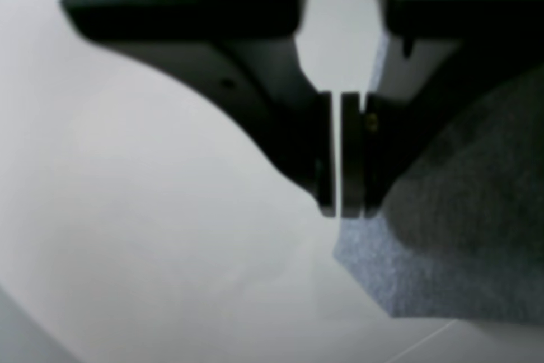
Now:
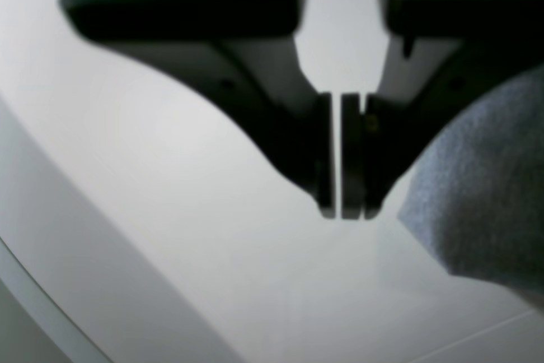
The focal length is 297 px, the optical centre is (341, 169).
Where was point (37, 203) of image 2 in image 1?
out of view
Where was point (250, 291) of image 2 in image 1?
[154, 340]
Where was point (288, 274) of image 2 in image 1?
[201, 316]
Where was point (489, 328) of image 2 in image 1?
[418, 346]
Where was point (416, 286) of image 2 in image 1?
[347, 312]
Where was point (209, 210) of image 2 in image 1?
[94, 249]
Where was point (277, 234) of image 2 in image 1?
[186, 272]
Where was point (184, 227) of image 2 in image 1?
[64, 270]
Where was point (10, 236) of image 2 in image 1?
out of view
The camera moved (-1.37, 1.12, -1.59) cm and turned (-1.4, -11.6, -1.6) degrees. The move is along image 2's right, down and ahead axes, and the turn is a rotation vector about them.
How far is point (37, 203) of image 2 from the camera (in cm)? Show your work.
In image 1: out of view, so can't triangulate
Estimated depth ≈ 30.8 cm
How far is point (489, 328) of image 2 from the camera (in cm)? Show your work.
In image 1: (418, 346)
Lens distortion: small
Without the rotation = (418, 346) rotated by (1.4, 11.6, 1.6) degrees = (480, 352)
Disparity in y = 352 - 328 = 24 px
Pixels from centre = 352 - 169 = 183 px
Depth = (focal length × move down - pixels from centre × move ahead) / disparity = (297 × 1.12 - 183 × (-1.59)) / 24 = (332.64 - (-290.97)) / 24 = 623.61 / 24 = 26.0 cm
